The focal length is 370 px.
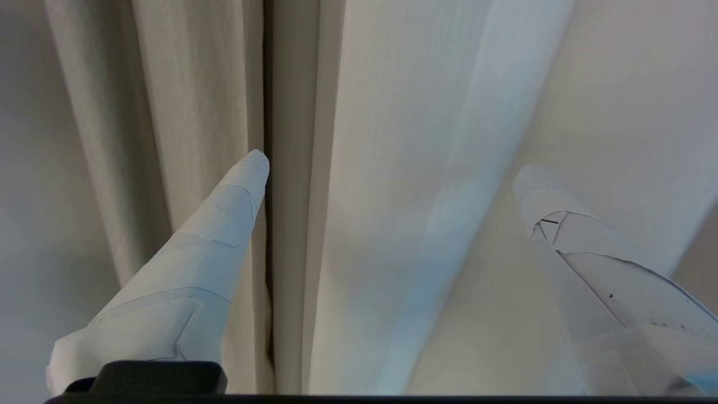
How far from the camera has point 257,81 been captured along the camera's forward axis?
204 mm

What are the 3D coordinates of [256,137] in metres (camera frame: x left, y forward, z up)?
(0.062, 0.221, 0.043)

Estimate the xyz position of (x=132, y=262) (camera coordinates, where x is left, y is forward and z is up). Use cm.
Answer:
(24.6, 39.4, -5.8)

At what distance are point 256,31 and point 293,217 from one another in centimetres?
12.3

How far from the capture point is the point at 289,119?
22.6 cm

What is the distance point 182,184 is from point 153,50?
8.7cm

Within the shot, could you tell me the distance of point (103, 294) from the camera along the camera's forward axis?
2.062 ft

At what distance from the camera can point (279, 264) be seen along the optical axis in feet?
0.939

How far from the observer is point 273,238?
0.905 feet

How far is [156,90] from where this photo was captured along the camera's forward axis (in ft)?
0.751

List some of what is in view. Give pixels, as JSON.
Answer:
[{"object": "curtain", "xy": [387, 90]}]

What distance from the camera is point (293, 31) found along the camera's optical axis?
0.657ft

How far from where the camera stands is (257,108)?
0.212 meters
